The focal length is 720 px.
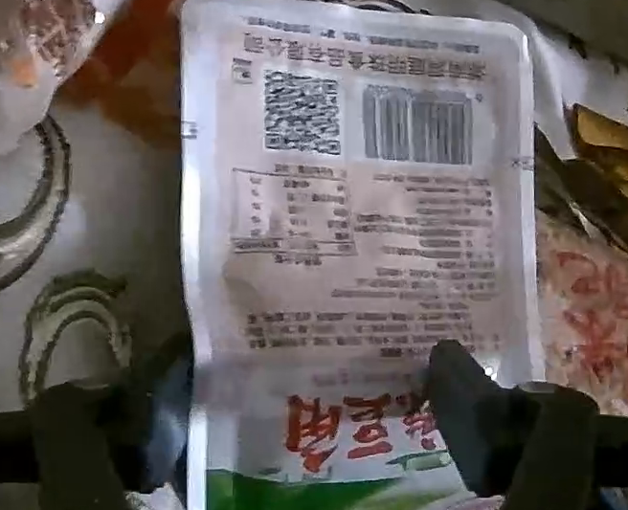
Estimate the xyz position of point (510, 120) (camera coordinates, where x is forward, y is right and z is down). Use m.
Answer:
(0.189, 0.054, -0.036)

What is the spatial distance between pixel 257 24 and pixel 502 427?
106mm

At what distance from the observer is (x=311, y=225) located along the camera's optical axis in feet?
0.520

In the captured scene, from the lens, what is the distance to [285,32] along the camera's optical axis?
0.536ft

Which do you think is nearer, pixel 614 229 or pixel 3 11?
pixel 3 11

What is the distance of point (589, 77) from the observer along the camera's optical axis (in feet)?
0.987

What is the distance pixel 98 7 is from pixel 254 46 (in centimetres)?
3.8

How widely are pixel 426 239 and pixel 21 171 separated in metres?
0.094

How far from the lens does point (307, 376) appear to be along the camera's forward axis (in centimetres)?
15.1

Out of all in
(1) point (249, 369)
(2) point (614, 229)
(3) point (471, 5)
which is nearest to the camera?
(1) point (249, 369)

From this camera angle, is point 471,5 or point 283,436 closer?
point 283,436

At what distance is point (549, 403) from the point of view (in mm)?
99

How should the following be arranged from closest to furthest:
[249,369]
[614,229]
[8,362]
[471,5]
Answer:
[8,362] < [249,369] < [614,229] < [471,5]

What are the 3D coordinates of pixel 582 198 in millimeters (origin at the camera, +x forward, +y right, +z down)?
(239, 94, -19)

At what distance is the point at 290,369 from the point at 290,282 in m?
0.019

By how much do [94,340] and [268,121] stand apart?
0.062 m

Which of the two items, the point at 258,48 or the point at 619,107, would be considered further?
the point at 619,107

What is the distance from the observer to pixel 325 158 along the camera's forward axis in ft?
0.535

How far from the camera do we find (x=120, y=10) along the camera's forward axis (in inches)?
6.46

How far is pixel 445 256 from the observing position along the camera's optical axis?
171 mm

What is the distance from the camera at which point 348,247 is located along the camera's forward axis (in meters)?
0.161

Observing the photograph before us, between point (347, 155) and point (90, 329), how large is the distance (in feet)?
0.232

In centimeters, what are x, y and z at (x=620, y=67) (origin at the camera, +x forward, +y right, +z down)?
(30.5, 14.4, -8.5)
